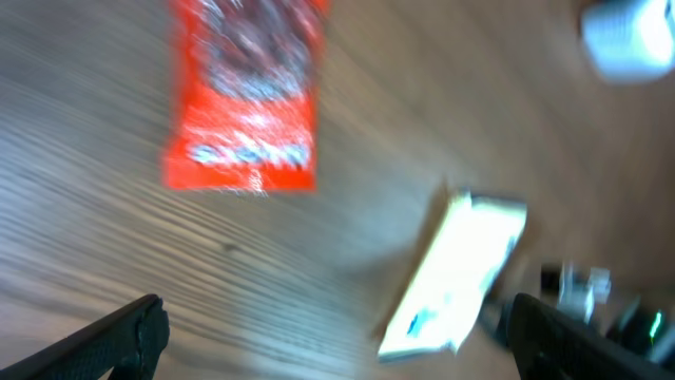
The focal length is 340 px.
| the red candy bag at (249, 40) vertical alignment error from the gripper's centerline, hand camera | up by 6.2 cm |
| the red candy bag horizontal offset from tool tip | left by 5.6 cm |
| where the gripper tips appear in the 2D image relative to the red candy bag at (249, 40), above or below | below |
